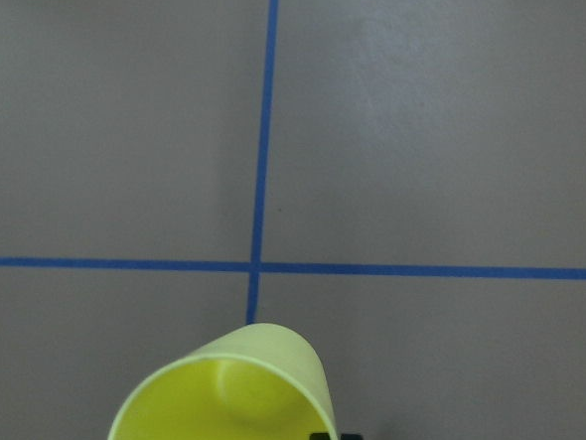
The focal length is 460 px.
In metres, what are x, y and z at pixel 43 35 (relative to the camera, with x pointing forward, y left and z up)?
(0.522, 0.286, 0.212)

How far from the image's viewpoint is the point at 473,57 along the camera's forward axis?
17.76 inches

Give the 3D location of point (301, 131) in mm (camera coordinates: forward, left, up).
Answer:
(462, -9, 90)

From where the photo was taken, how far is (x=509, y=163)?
1.408ft

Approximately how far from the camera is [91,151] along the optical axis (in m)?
0.49

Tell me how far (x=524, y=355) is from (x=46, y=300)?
45.9 cm

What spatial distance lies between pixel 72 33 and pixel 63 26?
0.61 inches

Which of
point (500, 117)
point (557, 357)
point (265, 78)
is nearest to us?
point (557, 357)

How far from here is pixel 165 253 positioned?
0.46 meters

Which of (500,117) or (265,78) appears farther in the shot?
(265,78)

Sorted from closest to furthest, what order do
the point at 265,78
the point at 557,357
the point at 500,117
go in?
the point at 557,357 → the point at 500,117 → the point at 265,78

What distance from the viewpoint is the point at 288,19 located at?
0.49 meters

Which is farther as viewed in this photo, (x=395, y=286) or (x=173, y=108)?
(x=173, y=108)

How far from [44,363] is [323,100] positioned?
0.38 metres

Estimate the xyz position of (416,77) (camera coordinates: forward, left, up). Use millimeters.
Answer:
(455, -124, 142)

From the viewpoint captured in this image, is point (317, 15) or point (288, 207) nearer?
point (288, 207)

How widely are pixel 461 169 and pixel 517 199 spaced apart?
0.189ft

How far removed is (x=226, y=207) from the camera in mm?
459

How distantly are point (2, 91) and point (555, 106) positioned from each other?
58.6 cm

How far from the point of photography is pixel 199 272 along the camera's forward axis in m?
0.45

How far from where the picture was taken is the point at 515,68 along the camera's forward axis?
1.454ft

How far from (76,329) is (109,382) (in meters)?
0.06

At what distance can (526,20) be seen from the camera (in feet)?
1.48
